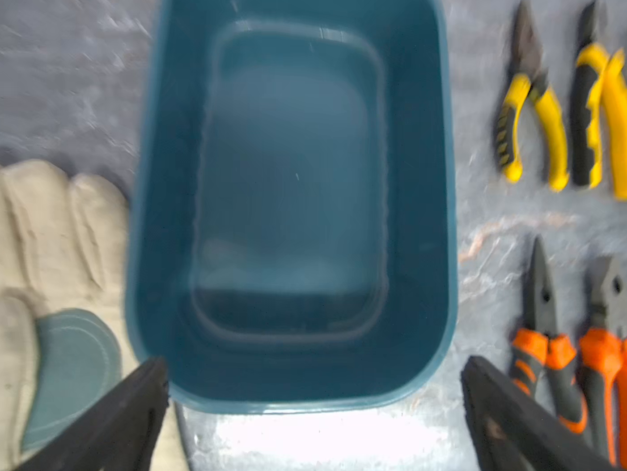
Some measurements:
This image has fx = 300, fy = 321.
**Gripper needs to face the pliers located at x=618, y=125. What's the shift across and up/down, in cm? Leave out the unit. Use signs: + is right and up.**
[+27.0, +2.6]

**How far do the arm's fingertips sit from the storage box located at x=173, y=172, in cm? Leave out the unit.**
13.1

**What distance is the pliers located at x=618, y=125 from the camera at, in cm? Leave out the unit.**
26.2

